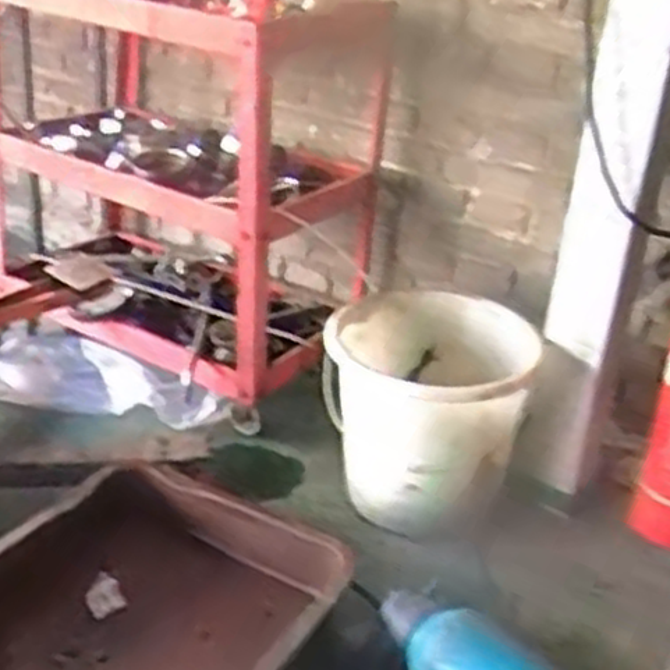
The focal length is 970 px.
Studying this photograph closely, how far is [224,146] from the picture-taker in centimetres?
186.5

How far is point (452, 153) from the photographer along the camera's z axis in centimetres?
170.6

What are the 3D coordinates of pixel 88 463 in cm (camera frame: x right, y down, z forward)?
(-37.8, 19.6, 149.0)

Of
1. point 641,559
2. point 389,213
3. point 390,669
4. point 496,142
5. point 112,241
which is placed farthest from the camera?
point 112,241

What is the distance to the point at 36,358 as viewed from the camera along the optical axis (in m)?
1.890

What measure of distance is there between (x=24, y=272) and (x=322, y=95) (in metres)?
0.707

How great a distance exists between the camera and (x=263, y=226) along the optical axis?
5.153 ft

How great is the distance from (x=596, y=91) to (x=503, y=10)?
0.701 feet

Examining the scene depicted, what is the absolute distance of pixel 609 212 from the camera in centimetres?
135.7

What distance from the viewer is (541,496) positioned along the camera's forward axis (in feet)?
5.182

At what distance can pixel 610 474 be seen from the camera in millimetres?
1581

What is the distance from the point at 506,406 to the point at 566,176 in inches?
17.58

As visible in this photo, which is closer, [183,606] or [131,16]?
[183,606]

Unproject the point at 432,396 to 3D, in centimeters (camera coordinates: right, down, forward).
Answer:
(13.7, 8.6, 137.9)

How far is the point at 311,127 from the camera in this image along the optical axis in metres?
1.850

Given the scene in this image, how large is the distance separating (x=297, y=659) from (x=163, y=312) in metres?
0.757

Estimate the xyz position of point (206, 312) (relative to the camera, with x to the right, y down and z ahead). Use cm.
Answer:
(-23.9, -4.2, 180.7)

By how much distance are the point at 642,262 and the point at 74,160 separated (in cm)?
98.3

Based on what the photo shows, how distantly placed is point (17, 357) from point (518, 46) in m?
1.102

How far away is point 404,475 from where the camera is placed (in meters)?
1.450

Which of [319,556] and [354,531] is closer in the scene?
[319,556]

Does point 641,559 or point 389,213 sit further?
point 389,213

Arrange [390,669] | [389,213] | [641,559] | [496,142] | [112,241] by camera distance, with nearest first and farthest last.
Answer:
[390,669]
[641,559]
[496,142]
[389,213]
[112,241]
